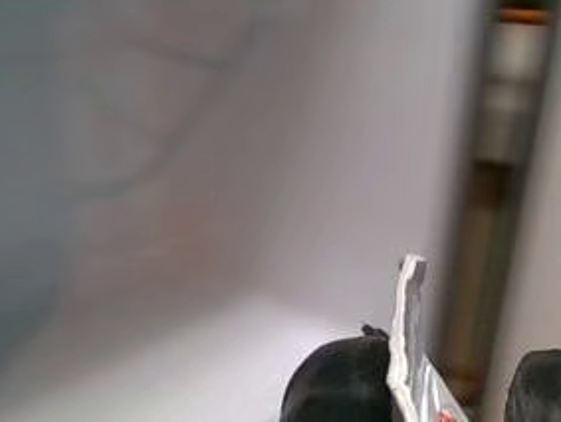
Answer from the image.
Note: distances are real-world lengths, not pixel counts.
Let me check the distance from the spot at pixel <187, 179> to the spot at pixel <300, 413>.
39.4 cm
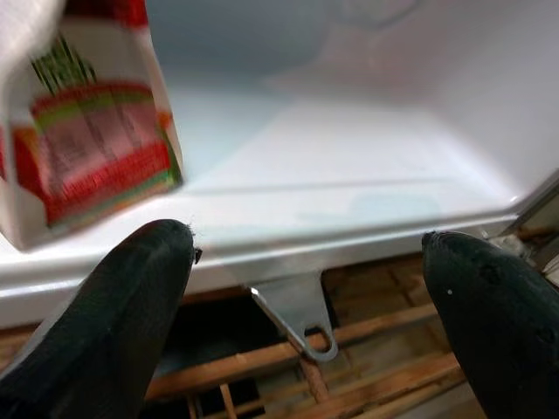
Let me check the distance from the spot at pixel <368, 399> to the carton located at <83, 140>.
15.3 cm
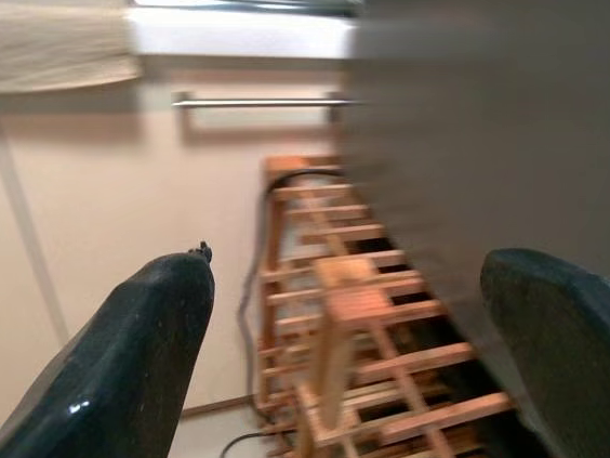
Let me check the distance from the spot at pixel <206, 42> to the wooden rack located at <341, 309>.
30.8 cm
